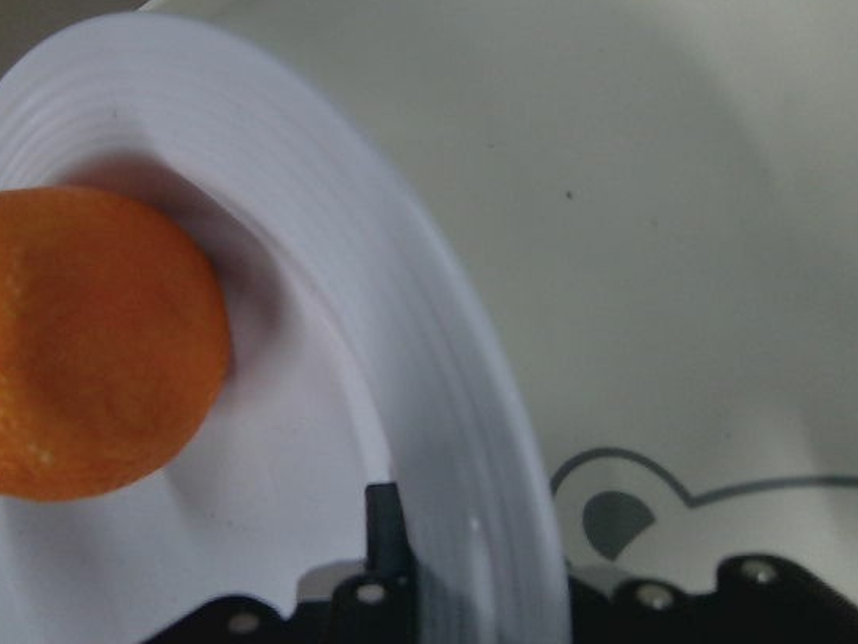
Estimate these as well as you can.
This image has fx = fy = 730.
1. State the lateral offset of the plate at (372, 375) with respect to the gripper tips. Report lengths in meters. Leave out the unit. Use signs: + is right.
-0.010
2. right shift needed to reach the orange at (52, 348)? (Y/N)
N
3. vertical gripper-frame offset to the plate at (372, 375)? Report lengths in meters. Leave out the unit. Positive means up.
+0.043
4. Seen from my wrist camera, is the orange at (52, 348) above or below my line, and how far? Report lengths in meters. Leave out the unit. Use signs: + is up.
+0.045
